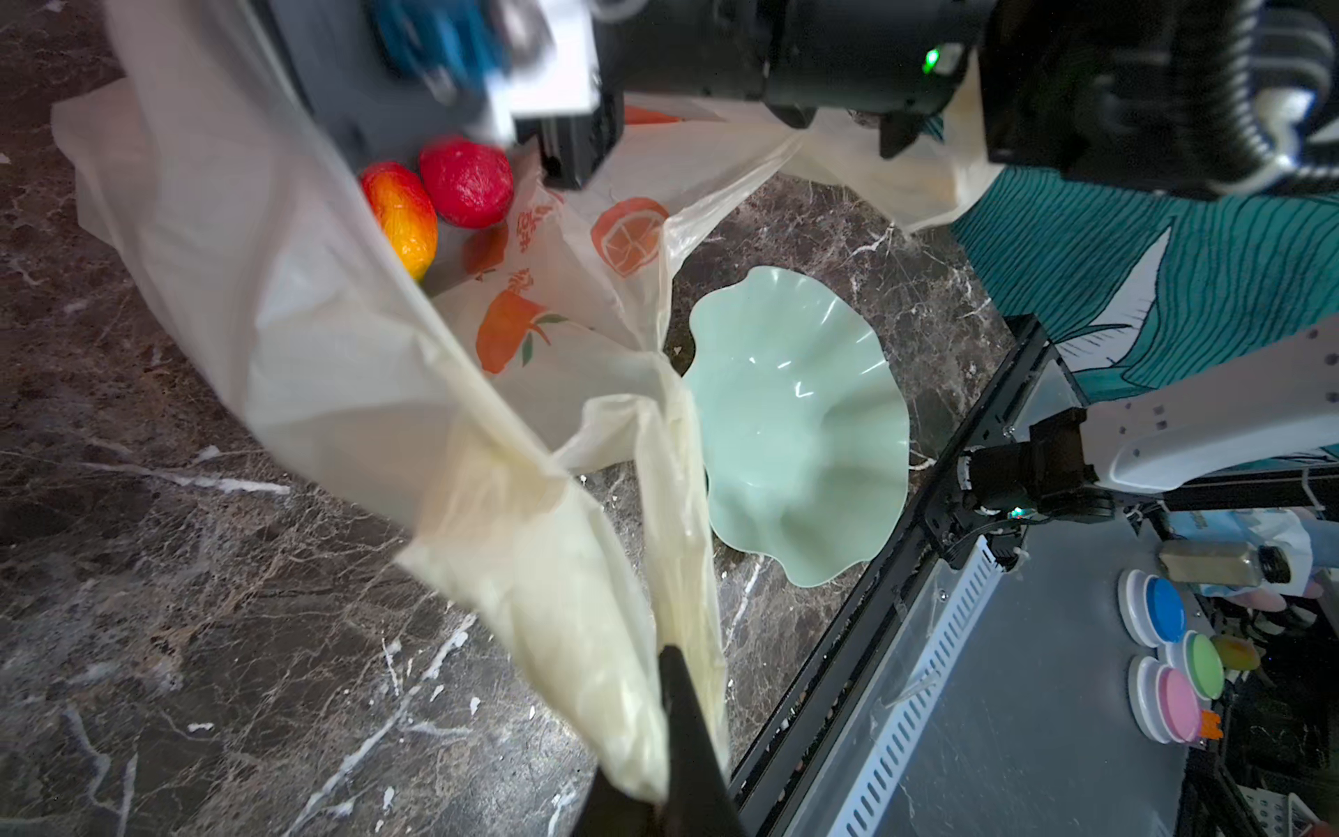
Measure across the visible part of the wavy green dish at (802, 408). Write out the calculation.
Actual span ≈ 22.5 cm
Edges: (773, 267), (829, 580)
Span in the image = √((829 − 773)² + (580 − 267)²) = 318 px
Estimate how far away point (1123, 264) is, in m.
0.57
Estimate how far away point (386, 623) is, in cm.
26.7
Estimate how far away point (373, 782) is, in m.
0.25
